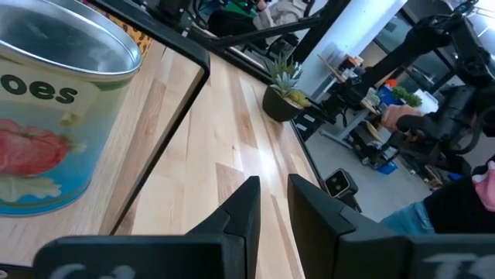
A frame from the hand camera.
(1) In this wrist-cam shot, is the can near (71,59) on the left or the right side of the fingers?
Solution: Left.
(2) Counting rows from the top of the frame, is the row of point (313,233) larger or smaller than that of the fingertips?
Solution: Larger.
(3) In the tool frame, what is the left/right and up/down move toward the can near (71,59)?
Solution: Left 0.085 metres, up 0.052 metres.
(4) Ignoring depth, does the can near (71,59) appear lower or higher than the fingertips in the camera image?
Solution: Higher.
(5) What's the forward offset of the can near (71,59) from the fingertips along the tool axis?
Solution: About 0.012 metres.
